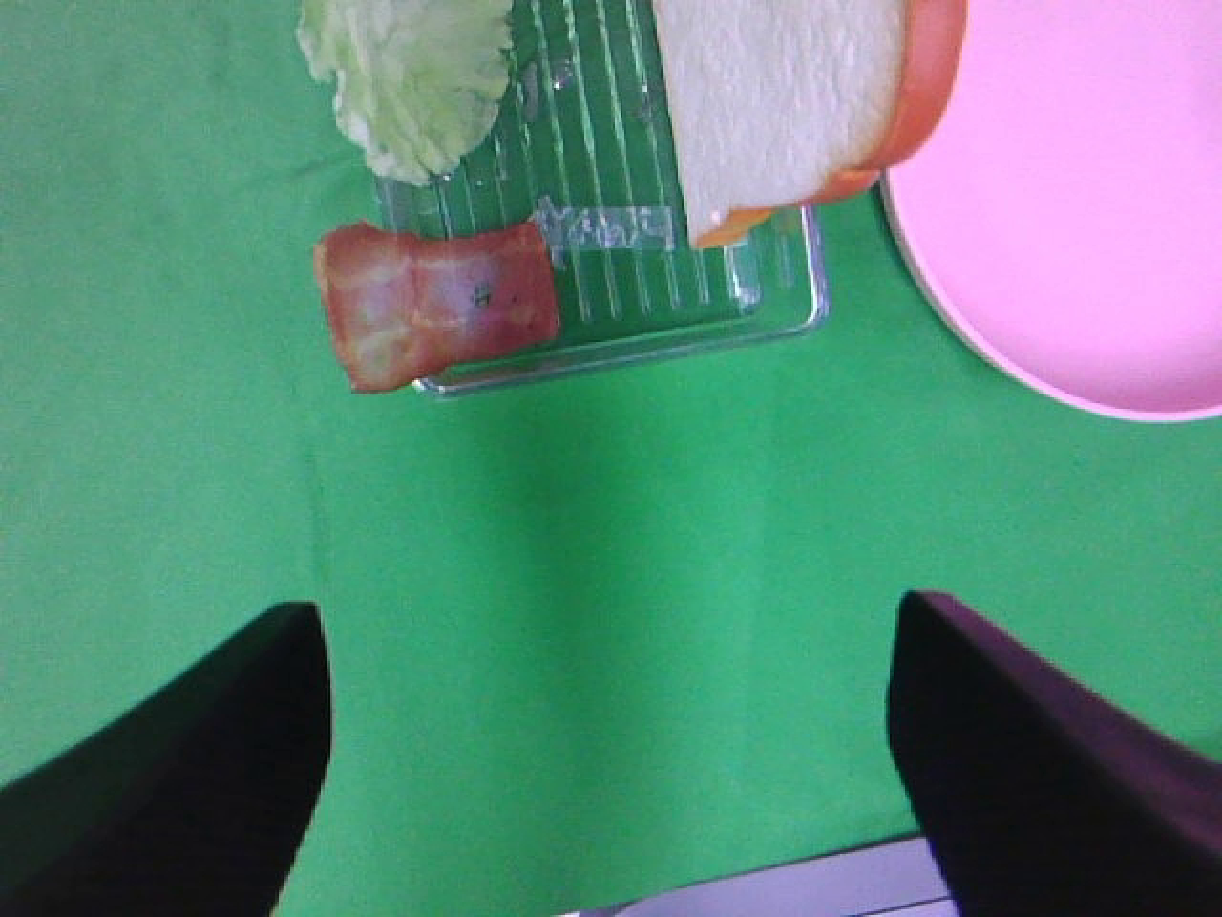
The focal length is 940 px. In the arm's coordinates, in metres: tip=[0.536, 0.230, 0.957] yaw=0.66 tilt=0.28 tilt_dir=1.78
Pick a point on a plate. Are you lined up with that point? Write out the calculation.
Plate: at (1054, 214)
Where the gripper would land: (520, 433)
Gap right in the picture ≈ 0.197 m
Gap up in the picture ≈ 0.083 m
Picture right, in the arm's axes = (cos(yaw), sin(yaw)) = (cos(0.66), sin(0.66)) = (0.790, 0.613)
Picture up, in the arm's axes = (-sin(yaw), cos(yaw)) = (-0.613, 0.790)
Move = gap right · picture right + gap up · picture up = 0.197 · (0.790, 0.613) + 0.083 · (-0.613, 0.790) = (0.105, 0.186) m
Goal = tip + move = (0.536, 0.230) + (0.105, 0.186) = (0.641, 0.416) m
Length of the move = √(0.105² + 0.186²) = 0.214 m
Lined up (within 0.02 m)? 0.214 ≥ 0.02, so no
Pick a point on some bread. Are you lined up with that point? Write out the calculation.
Bread: at (795, 96)
Where the gripper would land: (520, 433)
Gap right in the picture ≈ 0.068 m
Gap up in the picture ≈ 0.103 m
Picture right, in the arm's axes = (cos(yaw), sin(yaw)) = (cos(0.66), sin(0.66)) = (0.790, 0.613)
Picture up, in the arm's axes = (-sin(yaw), cos(yaw)) = (-0.613, 0.790)
Move = gap right · picture right + gap up · picture up = 0.068 · (0.790, 0.613) + 0.103 · (-0.613, 0.790) = (-0.009, 0.123) m
Goal = tip + move = (0.536, 0.230) + (-0.009, 0.123) = (0.527, 0.353) m
Length of the move = √((-0.009)² + 0.123²) = 0.123 m
Lined up (within 0.02 m)? 0.123 ≥ 0.02, so no
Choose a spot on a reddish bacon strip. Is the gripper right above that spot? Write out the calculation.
Reddish bacon strip: at (417, 306)
Where the gripper would land: (520, 433)
Gap right in the picture ≈ -0.033 m
Gap up in the picture ≈ 0.045 m
Picture right, in the arm's axes = (cos(yaw), sin(yaw)) = (cos(0.66), sin(0.66)) = (0.790, 0.613)
Picture up, in the arm's axes = (-sin(yaw), cos(yaw)) = (-0.613, 0.790)
Move = gap right · picture right + gap up · picture up = -0.033 · (0.790, 0.613) + 0.045 · (-0.613, 0.790) = (-0.054, 0.015) m
Goal = tip + move = (0.536, 0.230) + (-0.054, 0.015) = (0.482, 0.245) m
Length of the move = √((-0.054)² + 0.015²) = 0.056 m
Lined up (within 0.02 m)? 0.056 ≥ 0.02, so no
